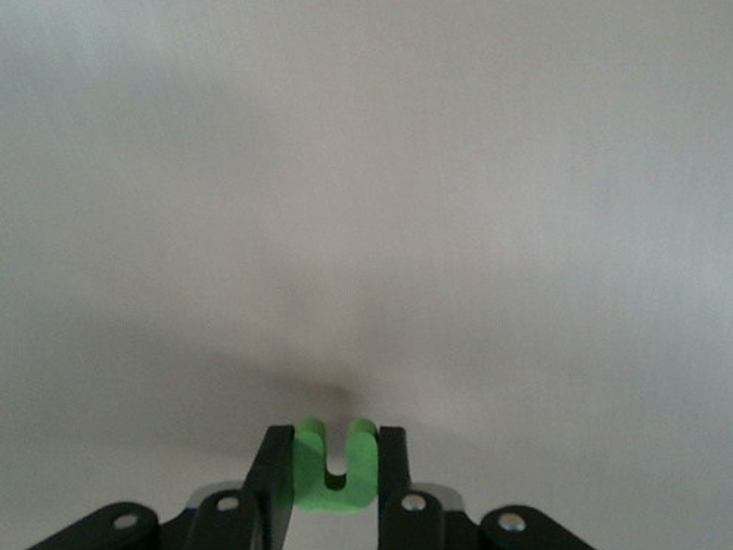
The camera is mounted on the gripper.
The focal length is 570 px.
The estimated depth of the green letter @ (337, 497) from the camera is 156 mm.
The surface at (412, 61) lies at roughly 158 mm from the camera.
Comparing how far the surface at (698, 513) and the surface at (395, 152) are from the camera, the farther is the surface at (698, 513).
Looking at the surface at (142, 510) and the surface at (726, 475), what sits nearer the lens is the surface at (142, 510).
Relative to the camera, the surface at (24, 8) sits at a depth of 151 mm.
